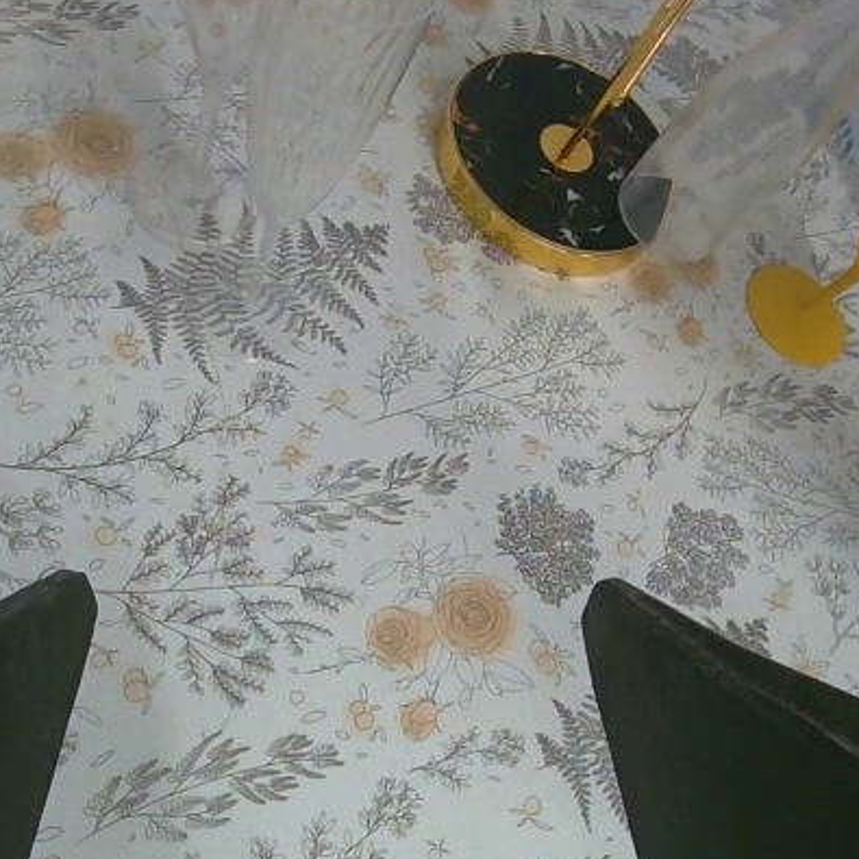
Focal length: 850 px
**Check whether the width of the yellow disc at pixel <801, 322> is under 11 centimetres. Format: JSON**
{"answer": true}

